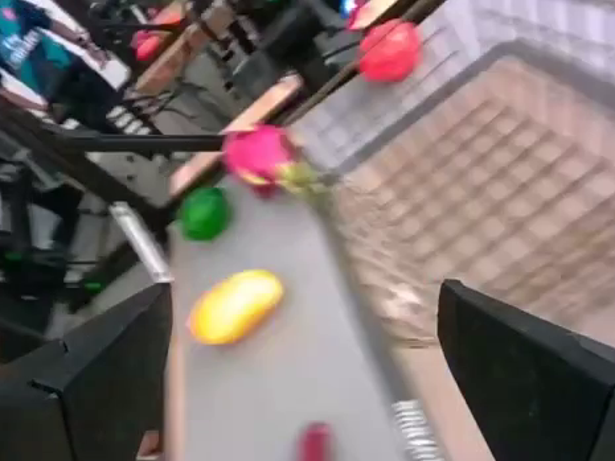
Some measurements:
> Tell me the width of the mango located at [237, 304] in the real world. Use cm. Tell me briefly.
Measured across, the mango located at [237, 304] comes to 6 centimeters.
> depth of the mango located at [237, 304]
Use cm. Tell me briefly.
The mango located at [237, 304] appears at a camera distance of 46 centimeters.
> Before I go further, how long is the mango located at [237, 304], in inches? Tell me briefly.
Physically, the mango located at [237, 304] is about 5 inches in length.
